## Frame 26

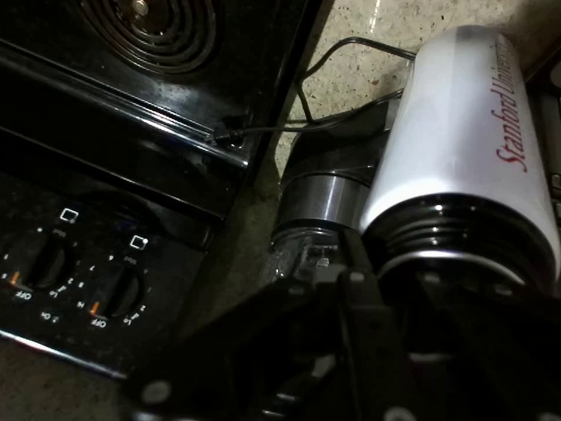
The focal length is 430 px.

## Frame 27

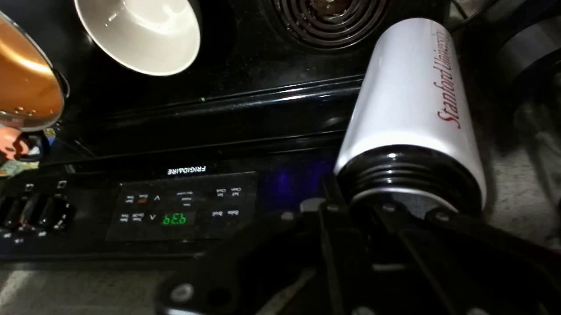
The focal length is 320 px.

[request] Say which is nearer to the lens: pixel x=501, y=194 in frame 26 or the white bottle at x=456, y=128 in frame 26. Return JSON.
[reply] {"value": "pixel x=501, y=194 in frame 26"}
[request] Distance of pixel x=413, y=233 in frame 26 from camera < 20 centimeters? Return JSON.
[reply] {"value": true}
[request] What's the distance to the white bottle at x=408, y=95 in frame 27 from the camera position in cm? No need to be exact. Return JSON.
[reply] {"value_cm": 17}
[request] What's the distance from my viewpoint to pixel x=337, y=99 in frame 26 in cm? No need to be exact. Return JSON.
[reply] {"value_cm": 50}
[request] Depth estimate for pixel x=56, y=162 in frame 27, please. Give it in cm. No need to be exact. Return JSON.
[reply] {"value_cm": 64}
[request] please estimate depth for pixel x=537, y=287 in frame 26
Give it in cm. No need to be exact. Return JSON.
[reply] {"value_cm": 14}
